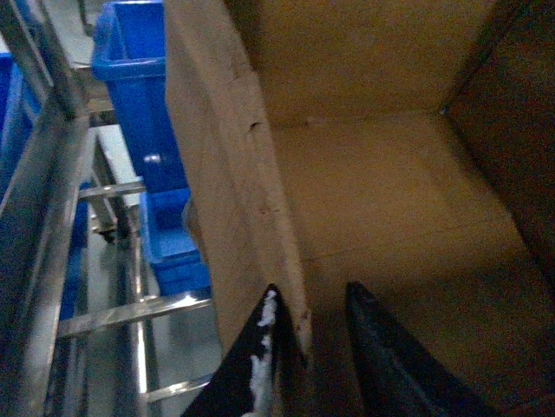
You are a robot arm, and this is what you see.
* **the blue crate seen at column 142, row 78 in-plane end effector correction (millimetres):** left by 155; up by 9
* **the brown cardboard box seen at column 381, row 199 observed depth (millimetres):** 320
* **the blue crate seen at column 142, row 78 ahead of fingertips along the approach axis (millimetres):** 311
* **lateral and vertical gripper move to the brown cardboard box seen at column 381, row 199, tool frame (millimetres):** right by 80; down by 79
